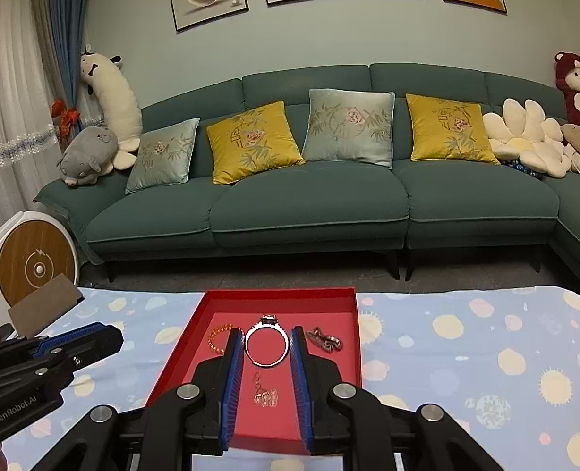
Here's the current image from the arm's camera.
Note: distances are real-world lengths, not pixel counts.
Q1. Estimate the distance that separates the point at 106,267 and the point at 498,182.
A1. 1.89 metres

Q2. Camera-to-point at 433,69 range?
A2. 1.26 metres

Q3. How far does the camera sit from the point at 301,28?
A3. 1.37 metres

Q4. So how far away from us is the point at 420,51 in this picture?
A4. 1.30 metres

